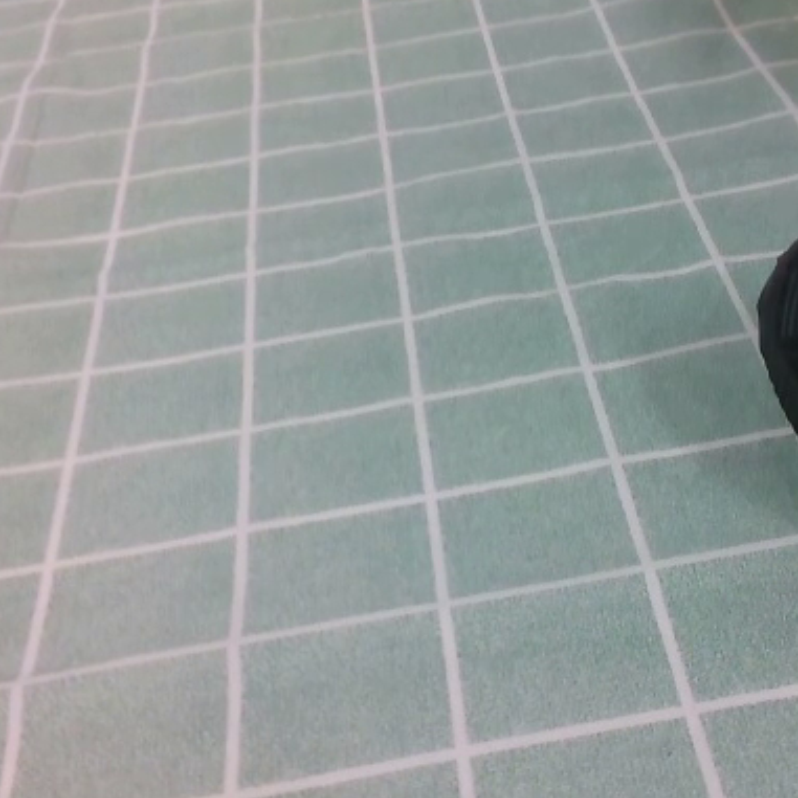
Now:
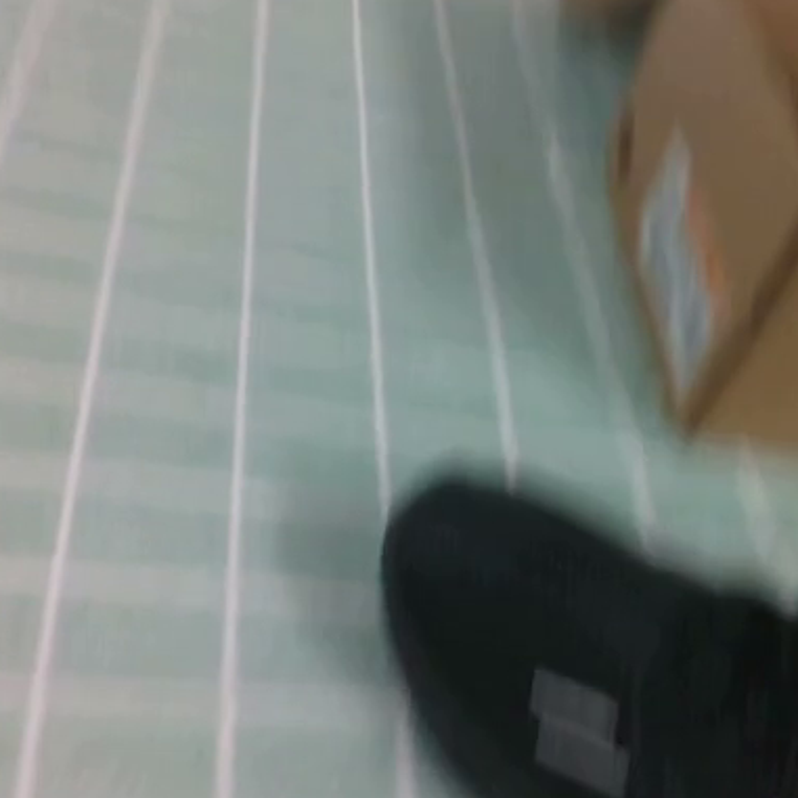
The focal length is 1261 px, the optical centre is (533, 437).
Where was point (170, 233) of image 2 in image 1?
[435, 157]
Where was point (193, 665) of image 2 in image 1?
[595, 526]
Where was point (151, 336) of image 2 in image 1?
[446, 247]
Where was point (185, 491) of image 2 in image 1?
[528, 370]
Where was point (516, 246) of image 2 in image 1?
[797, 48]
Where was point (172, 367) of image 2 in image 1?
[476, 267]
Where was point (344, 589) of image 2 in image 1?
[734, 411]
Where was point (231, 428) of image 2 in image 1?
[555, 301]
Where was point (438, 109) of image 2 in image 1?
out of view
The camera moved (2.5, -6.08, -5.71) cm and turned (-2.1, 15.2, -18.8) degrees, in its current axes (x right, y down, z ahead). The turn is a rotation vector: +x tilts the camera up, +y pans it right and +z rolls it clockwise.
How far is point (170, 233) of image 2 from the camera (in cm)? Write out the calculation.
Match in image 1: (435, 157)
Lens distortion: small
With the camera's turn undone = (435, 157) rotated by (2.1, -15.2, 18.8) degrees = (199, 20)
Disparity in y = 20 − 233 = -213 px
Pixels from centre = 20 − 437 = -417 px
Depth = (focal length × move down − pixels from centre × move ahead) ÷ disparity = (1261 × (-6.08) − (-417) × (-5.71)) ÷ (-213) = (-7666.88 − 2381.07) ÷ (-213) = -10047.95 ÷ (-213) = 47.2 cm
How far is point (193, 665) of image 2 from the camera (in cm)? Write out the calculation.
Match in image 1: (595, 526)
Lens distortion: small
With the camera's turn undone = (595, 526) rotated by (2.1, -15.2, 18.8) degrees = (237, 442)
Disparity in y = 442 − 665 = -223 px
Pixels from centre = 442 − 437 = 5 px
Depth = (focal length × move down − pixels from centre × move ahead) ÷ disparity = (1261 × (-6.08) − 5 × (-5.71)) ÷ (-223) = (-7666.88 − (-28.55)) ÷ (-223) = -7638.33 ÷ (-223) = 34.3 cm
